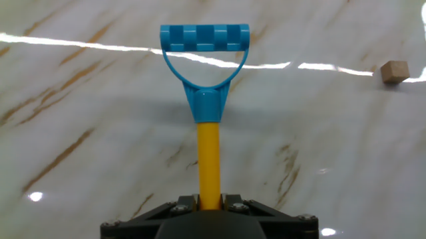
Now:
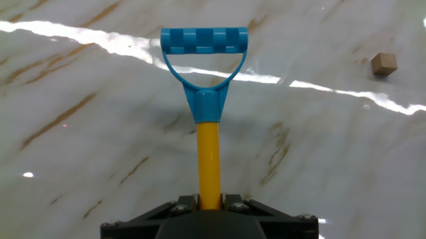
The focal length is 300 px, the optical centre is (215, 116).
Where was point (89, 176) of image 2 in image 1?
[95, 217]
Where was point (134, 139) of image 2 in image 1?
[137, 174]
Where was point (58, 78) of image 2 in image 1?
[53, 115]
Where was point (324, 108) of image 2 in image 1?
[333, 124]
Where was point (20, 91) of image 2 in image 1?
[15, 132]
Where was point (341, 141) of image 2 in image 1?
[353, 158]
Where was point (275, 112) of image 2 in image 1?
[282, 133]
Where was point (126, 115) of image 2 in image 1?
[127, 149]
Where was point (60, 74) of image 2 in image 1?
[54, 110]
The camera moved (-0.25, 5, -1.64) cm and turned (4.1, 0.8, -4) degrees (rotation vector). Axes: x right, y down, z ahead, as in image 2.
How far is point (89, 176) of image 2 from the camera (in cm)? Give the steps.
Match in image 1: (95, 217)
Lens distortion: small
With the camera's turn undone = (95, 217) rotated by (-4.1, -0.8, 4) degrees = (79, 233)
Parallax in y = 233 − 176 = 57 px
Pixels from centre = 233 − 116 = 117 px
Depth = (focal length × move down − pixels from centre × move ahead) ÷ parallax = (300 × 5 − 117 × (-1.64)) ÷ 57 = (1500 − (-191.88)) ÷ 57 = 1691.88 ÷ 57 = 29.7 cm
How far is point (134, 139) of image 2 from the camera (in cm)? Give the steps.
Match in image 1: (137, 174)
Lens distortion: small
With the camera's turn undone = (137, 174) rotated by (-4.1, -0.8, 4) degrees = (127, 191)
Parallax in y = 191 − 139 = 52 px
Pixels from centre = 191 − 116 = 75 px
Depth = (focal length × move down − pixels from centre × move ahead) ÷ parallax = (300 × 5 − 75 × (-1.64)) ÷ 52 = (1500 − (-123)) ÷ 52 = 1623 ÷ 52 = 31.2 cm
